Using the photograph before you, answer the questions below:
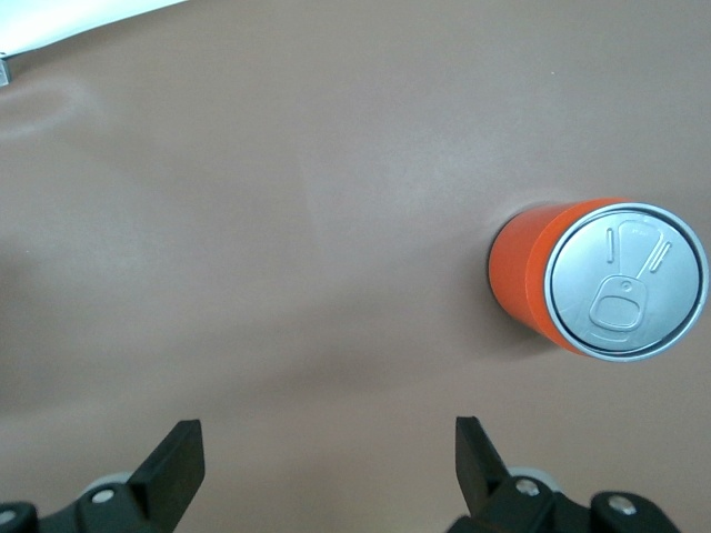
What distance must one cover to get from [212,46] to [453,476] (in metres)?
0.762

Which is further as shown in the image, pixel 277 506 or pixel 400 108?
pixel 277 506

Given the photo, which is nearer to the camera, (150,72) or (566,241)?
(566,241)

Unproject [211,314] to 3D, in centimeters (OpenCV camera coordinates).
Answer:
(-23.2, 7.4, 67.9)

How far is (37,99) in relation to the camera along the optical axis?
2.167ft

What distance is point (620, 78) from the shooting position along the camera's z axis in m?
0.607

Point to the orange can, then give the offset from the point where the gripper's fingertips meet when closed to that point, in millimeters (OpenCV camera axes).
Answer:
(599,278), offset (258, -50, 273)

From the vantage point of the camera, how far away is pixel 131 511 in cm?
9.9

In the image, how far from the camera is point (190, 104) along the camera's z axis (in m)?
0.647

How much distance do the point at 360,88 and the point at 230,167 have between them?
22.8 centimetres

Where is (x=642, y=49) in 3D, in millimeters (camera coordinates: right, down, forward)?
(402, -310, 602)

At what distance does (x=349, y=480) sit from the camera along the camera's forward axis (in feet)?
2.271

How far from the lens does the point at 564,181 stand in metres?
0.626

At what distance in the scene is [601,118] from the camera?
61.4 centimetres

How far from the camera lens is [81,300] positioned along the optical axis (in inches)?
27.12

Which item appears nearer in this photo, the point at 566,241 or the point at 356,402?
the point at 566,241

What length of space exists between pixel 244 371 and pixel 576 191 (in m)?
0.575

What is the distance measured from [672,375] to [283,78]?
29.00 inches
